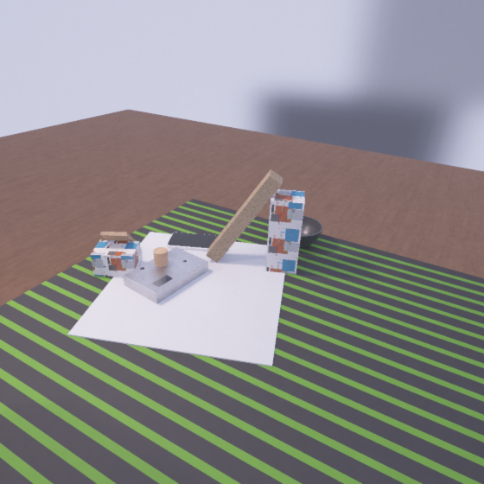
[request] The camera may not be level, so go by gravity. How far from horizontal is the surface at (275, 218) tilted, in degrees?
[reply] approximately 90 deg
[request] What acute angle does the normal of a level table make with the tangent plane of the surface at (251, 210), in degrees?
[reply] approximately 0 deg
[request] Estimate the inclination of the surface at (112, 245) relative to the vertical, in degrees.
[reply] approximately 90 deg
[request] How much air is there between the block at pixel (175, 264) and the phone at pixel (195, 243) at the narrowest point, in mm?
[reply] approximately 32 mm
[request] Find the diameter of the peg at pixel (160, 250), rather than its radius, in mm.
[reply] approximately 30 mm
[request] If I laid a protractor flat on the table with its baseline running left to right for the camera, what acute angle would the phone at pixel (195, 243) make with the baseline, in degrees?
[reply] approximately 6 deg
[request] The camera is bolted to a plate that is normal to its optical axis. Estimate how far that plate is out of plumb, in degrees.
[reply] approximately 29 deg
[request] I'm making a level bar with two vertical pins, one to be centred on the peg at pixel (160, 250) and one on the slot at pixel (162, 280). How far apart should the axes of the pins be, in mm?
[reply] approximately 68 mm
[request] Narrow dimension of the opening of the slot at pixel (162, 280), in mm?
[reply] approximately 20 mm
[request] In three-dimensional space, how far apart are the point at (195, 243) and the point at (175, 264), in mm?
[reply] approximately 128 mm
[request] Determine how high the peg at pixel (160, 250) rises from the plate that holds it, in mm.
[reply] approximately 32 mm
